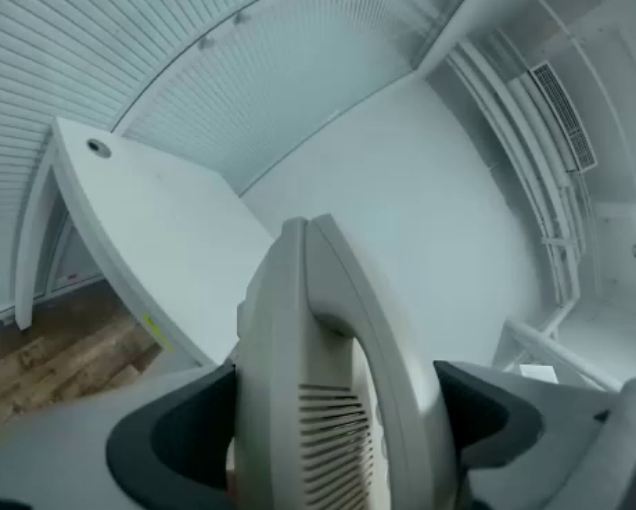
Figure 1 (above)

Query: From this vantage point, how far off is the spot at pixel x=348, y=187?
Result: about 1.50 m
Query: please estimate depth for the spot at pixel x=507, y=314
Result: about 1.82 m
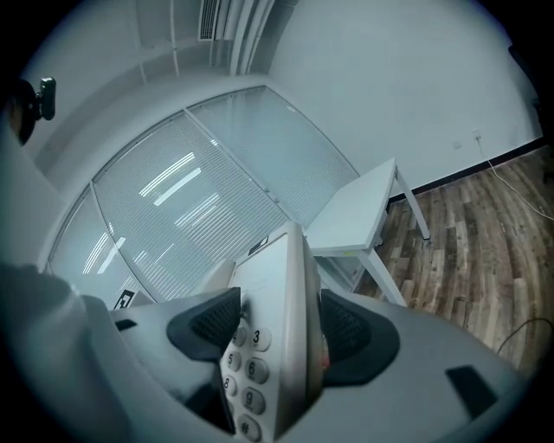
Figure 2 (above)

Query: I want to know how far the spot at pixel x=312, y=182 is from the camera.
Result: about 1.14 m
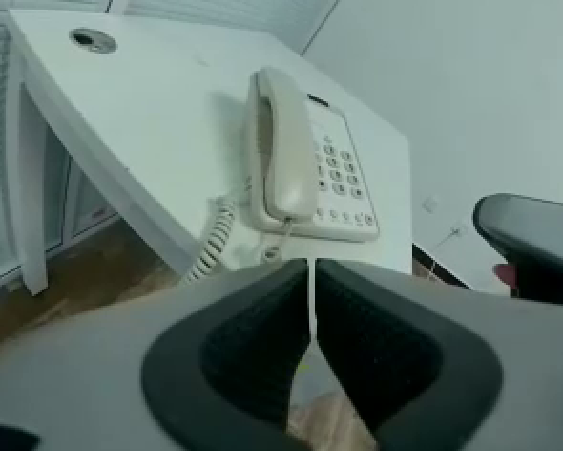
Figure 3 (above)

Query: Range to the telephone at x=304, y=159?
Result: about 0.26 m
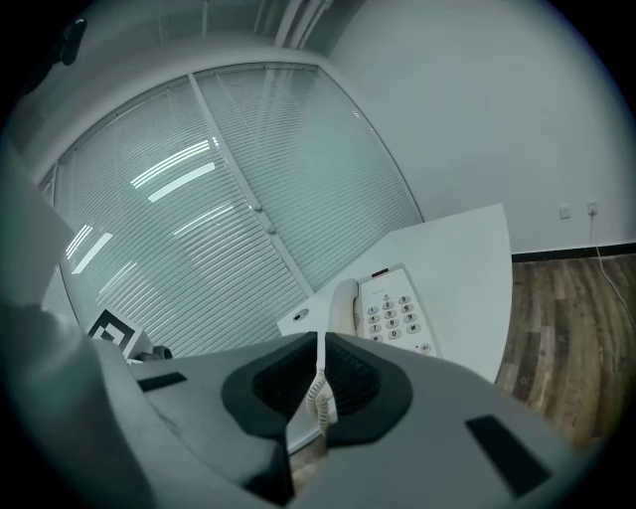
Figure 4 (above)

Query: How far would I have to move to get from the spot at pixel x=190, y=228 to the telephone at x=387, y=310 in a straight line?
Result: about 0.69 m
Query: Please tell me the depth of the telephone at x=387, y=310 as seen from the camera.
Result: about 0.24 m
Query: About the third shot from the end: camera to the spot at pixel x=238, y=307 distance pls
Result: about 0.08 m
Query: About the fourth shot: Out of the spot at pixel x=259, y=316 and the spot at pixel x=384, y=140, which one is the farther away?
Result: the spot at pixel x=384, y=140
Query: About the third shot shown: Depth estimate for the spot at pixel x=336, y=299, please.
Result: about 0.10 m
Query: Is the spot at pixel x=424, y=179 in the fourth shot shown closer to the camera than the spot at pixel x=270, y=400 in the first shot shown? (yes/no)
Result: no
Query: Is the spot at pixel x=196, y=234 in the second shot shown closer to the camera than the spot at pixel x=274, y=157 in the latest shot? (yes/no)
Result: no
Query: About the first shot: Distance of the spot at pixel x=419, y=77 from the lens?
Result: about 1.35 m
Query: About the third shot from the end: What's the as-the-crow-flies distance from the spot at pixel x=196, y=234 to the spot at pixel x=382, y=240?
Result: about 1.70 m
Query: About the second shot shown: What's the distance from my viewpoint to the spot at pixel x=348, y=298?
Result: about 0.07 m
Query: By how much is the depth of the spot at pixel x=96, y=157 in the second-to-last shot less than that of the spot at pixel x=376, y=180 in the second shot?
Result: 0.40 m
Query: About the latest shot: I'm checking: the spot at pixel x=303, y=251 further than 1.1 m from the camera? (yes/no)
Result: no
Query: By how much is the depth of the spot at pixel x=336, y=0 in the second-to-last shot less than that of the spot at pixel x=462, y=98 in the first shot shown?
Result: 0.39 m
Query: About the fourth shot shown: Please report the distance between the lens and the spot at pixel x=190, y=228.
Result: about 0.47 m
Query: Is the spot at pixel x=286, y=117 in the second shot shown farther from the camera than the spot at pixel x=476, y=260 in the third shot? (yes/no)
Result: no
